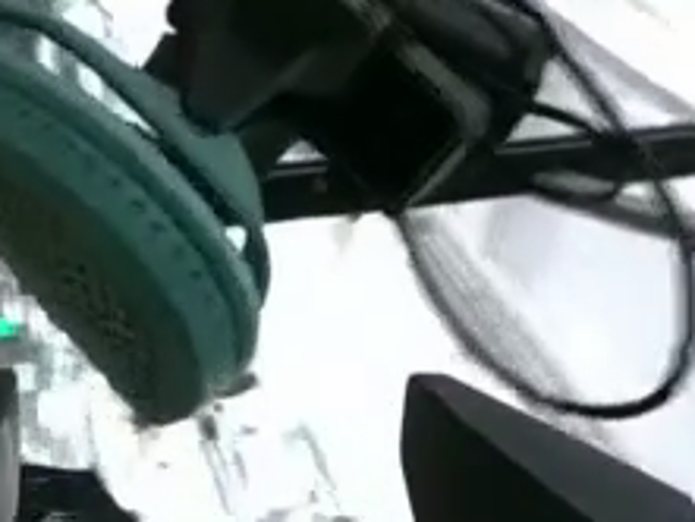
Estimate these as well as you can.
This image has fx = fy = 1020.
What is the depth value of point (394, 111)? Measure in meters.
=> about 0.373 m
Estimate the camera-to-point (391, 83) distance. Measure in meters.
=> about 0.368 m
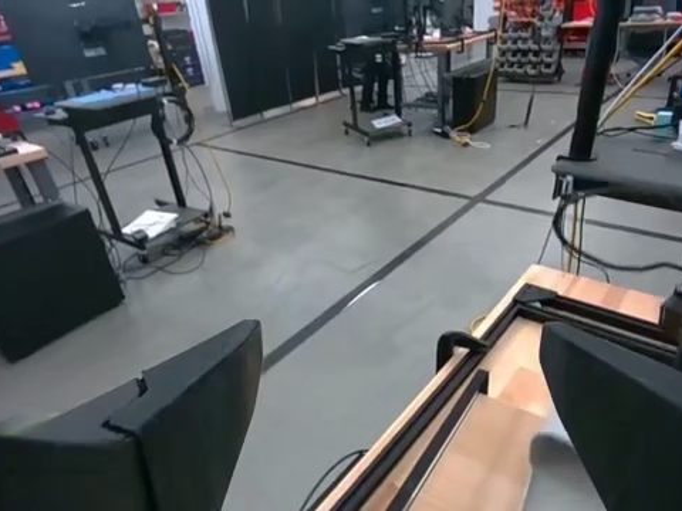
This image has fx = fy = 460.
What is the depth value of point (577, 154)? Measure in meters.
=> about 1.027 m
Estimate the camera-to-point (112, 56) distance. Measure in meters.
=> about 2.547 m
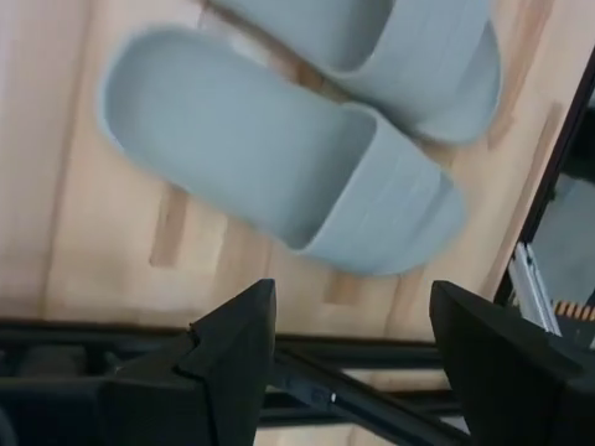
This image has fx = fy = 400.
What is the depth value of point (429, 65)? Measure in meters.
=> about 0.230 m
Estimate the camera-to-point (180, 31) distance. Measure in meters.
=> about 0.204 m
